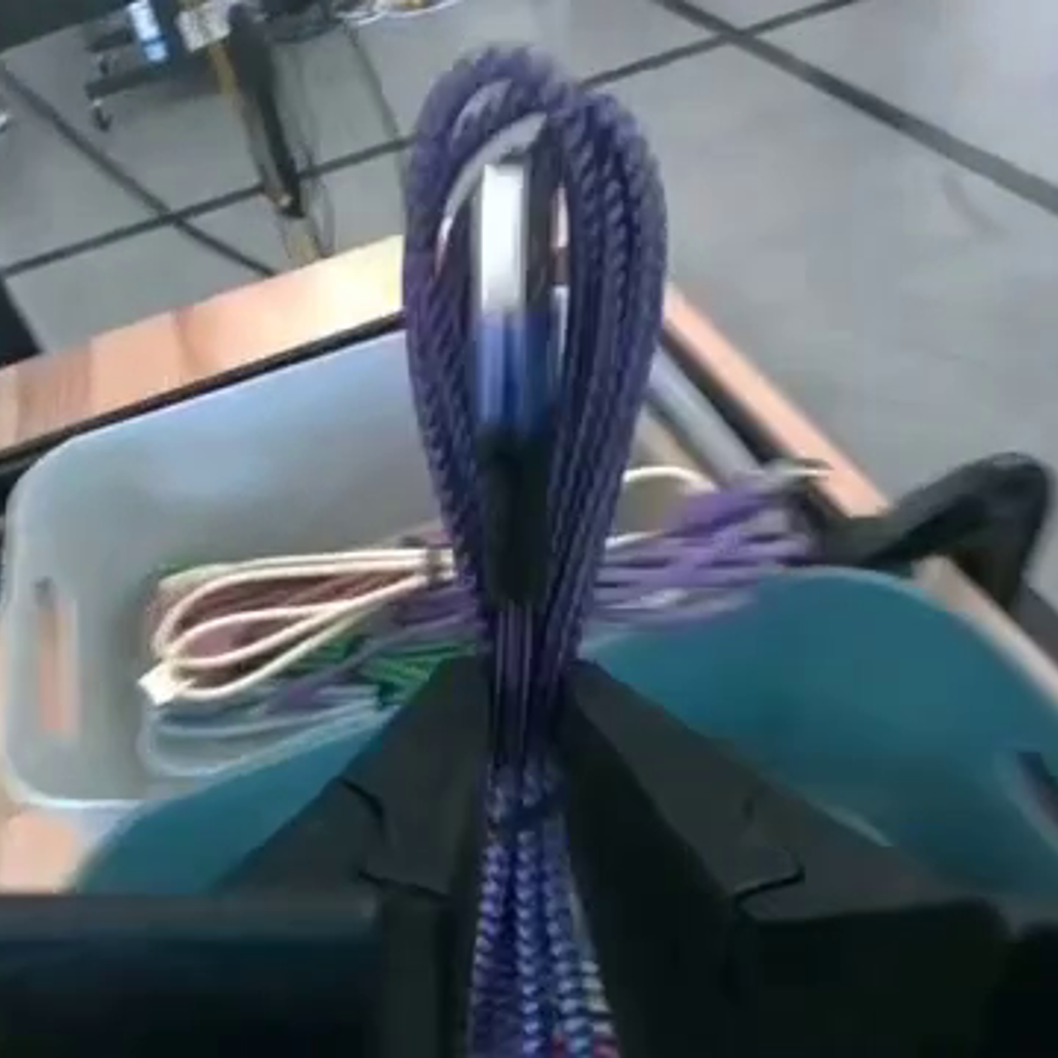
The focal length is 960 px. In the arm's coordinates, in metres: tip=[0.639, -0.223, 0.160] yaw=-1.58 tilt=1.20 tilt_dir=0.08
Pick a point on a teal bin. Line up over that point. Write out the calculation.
Teal bin: at (930, 739)
Going straight down, the gripper lands at: (524, 696)
Gap right in the image ≈ 0.077 m
Gap up in the image ≈ 0.056 m, ignoring height (the point only appears below the landing spot because of the viewpoint)
Image right, in the arm's axes = (cos(yaw), sin(yaw)) = (cos(-1.58), sin(-1.58)) = (-0.009, -1.000)
Image up, in the arm's axes = (-sin(yaw), cos(yaw)) = (1.000, -0.009)
Move = gap right × image right + gap up × image up = 0.077 × (-0.009, -1.000) + 0.056 × (1.000, -0.009) = (0.055, -0.078) m
Goal = tip + move = (0.639, -0.223) + (0.055, -0.078) = (0.694, -0.301) m
Length of the move = √(0.055² + (-0.078)²) = 0.095 m
Lined up before moving (within 0.02 m)? 0.095 ≥ 0.02, so no
